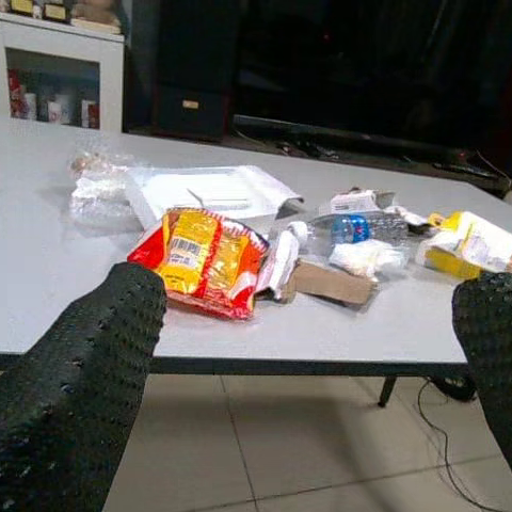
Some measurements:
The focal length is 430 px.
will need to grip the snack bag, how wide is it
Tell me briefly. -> It's about 4.2 inches across.
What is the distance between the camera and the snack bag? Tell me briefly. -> The camera is 14.5 inches from the snack bag.
